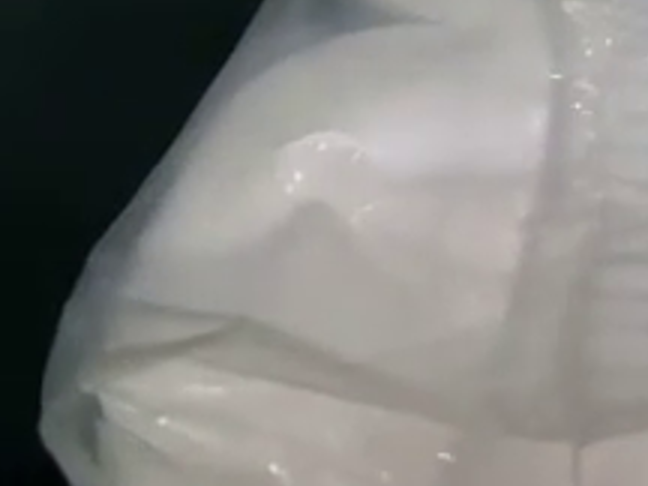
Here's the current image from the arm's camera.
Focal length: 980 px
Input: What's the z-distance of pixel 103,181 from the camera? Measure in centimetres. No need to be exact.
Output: Depth: 34 centimetres.
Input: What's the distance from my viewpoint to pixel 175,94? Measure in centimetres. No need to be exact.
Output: Estimated at 39 centimetres.
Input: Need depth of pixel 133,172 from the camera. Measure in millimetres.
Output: Approximately 347 millimetres.
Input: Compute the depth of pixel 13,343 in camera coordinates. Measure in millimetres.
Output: 278 millimetres or so.
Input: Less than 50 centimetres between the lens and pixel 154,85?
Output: yes
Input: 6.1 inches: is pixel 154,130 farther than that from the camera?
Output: yes
